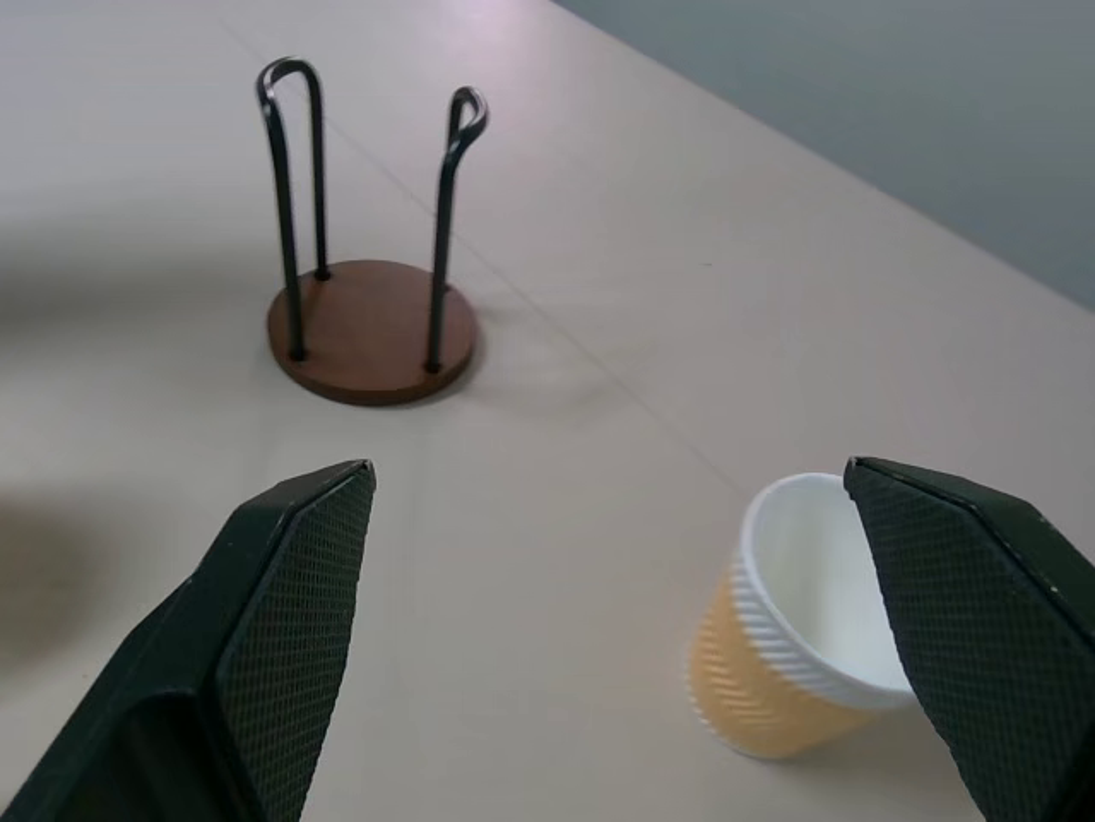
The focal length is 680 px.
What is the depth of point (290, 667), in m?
0.070
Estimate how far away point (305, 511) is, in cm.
7.7
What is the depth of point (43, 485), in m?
0.257
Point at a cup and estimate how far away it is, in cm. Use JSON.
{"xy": [793, 660], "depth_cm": 18.5}
